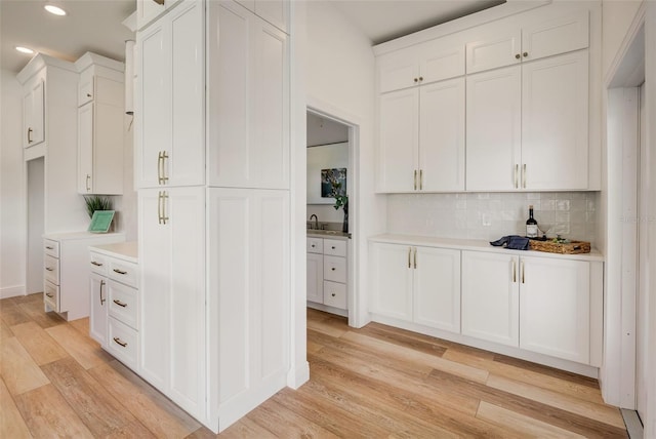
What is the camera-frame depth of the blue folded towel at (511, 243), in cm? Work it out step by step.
Opposite edges: (489, 242), (529, 245)
True size across the view ≈ 32.3 cm
Apparent size = √((529 − 489)² + (245 − 242)²) = 40 px
Focal length ≈ 320 px
Distance from the camera = focal length × true size ÷ apparent size = 320 × 32.3 ÷ 40 = 258.4 cm
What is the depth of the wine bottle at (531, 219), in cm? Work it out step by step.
Opposite edges: (531, 205), (532, 238)
True size across the view ≈ 28.6 cm
Apparent size = √((532 − 531)² + (238 − 205)²) = 33 px
Distance from the camera = focal length × true size ÷ apparent size = 320 × 28.6 ÷ 33 = 277.3 cm
